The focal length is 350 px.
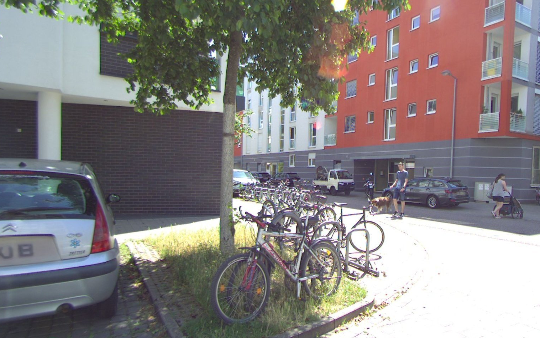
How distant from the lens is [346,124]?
2954cm

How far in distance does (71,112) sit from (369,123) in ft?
69.6

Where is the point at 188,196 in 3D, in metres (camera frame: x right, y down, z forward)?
(-2.42, 0.80, 10.80)

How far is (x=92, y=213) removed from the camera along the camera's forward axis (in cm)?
341

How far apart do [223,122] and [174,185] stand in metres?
5.93

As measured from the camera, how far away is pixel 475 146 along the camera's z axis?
63.3ft

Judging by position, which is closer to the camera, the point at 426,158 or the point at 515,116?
the point at 515,116

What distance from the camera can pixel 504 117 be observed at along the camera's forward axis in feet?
58.2

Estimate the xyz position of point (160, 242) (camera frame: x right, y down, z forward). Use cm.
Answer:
(-189, 123, 623)

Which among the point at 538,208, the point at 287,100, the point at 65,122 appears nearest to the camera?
the point at 287,100

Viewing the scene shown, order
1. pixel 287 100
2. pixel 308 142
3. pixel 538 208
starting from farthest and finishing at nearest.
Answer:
pixel 308 142 → pixel 538 208 → pixel 287 100

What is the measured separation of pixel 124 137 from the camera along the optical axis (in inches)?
415

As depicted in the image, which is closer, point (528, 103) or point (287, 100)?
point (287, 100)

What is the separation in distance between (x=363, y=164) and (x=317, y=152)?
17.6ft

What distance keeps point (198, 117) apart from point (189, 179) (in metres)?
1.81

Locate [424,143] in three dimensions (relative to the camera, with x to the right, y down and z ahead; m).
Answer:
(10.10, -1.58, 22.16)

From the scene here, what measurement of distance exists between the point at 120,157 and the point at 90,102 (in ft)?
5.39

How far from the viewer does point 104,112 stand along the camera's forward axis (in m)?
10.5

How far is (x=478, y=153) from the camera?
19232mm

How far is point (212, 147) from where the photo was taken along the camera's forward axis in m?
10.8

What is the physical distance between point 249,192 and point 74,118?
8.23 metres

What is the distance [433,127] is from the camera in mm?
21573

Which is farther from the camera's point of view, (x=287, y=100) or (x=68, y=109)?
(x=68, y=109)
